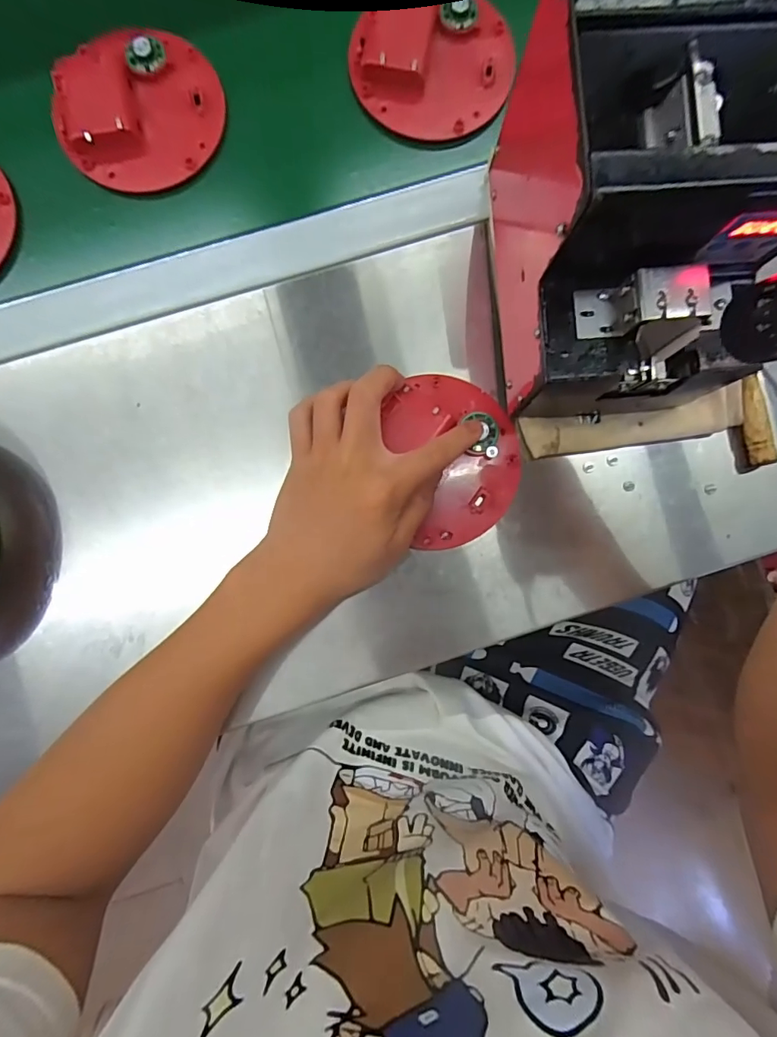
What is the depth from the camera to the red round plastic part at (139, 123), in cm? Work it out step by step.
Edge pixels: (51, 112), (226, 112)
Real size across the line of sight ≈ 12.5 cm
Size in pixels = 226 - 51 = 175 px
Focal length ≈ 480 px
Distance = focal length · real size / size in pixels = 480 · 12.5 / 175 = 34.3 cm
